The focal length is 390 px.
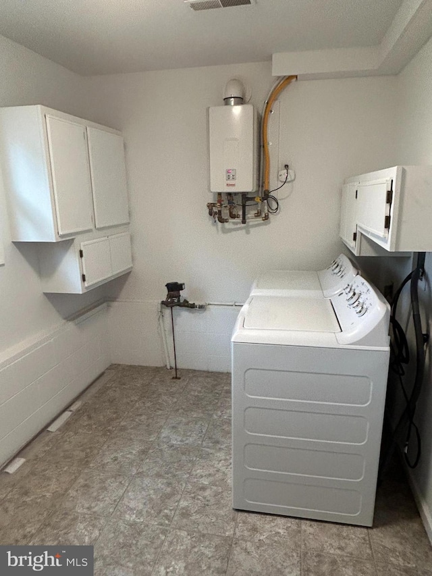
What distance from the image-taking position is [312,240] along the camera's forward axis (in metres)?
3.13

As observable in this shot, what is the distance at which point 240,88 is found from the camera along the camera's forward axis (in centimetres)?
281

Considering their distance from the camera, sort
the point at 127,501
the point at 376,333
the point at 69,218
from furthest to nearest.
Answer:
the point at 69,218 > the point at 127,501 > the point at 376,333

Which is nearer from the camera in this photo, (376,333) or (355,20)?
(376,333)

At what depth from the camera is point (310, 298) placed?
7.74 ft

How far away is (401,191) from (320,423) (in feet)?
3.51

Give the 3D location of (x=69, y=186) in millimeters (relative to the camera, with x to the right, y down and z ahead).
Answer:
(-920, -637, 2434)

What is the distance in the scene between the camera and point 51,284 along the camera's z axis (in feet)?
8.73

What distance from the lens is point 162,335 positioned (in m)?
3.53

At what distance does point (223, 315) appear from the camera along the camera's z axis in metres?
3.38

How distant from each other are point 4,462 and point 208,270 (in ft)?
6.52

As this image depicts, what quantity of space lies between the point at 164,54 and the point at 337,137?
4.56 feet

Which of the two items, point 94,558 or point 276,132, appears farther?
point 276,132

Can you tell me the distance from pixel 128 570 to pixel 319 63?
3136 mm

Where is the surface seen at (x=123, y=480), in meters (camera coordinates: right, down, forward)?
(-0.52, 1.09, 2.20)

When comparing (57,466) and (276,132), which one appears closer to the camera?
(57,466)

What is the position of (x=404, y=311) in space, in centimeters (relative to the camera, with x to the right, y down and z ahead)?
(113, 14, 231)

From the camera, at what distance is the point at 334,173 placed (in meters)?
2.99

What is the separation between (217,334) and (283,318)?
1.51m

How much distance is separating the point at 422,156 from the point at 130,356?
2823 mm

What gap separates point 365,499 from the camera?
6.00 ft

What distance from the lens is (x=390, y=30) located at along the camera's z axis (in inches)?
88.2

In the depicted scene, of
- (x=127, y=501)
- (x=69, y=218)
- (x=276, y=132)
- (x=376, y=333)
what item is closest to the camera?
(x=376, y=333)
